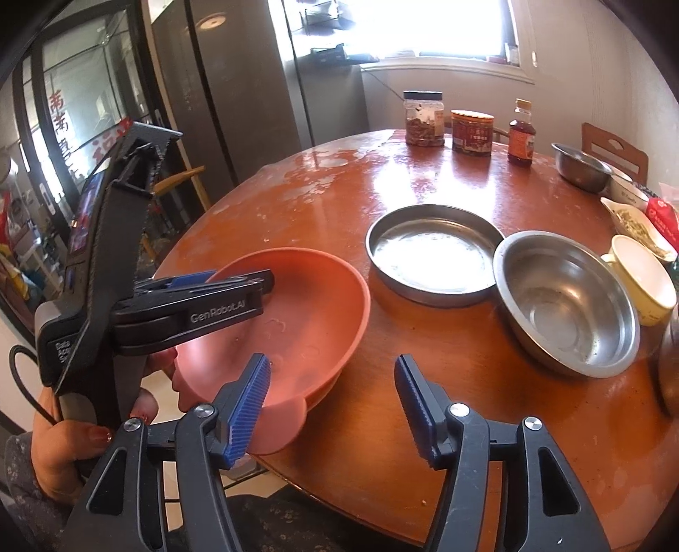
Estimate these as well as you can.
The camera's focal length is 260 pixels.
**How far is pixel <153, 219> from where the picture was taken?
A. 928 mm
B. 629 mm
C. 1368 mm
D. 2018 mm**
C.

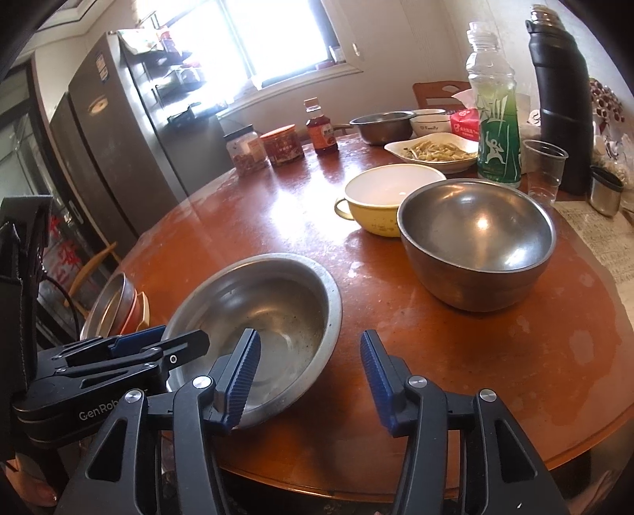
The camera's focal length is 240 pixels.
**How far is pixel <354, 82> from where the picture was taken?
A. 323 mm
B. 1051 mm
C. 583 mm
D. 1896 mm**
B.

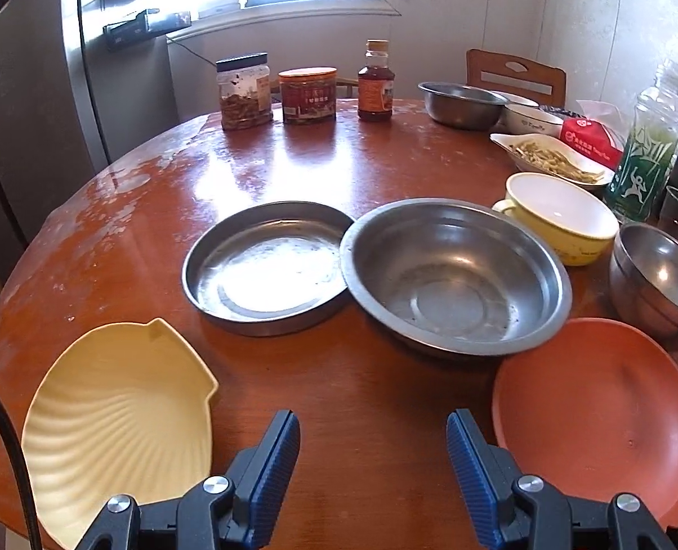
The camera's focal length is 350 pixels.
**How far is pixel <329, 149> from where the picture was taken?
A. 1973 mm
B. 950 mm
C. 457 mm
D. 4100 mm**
C.

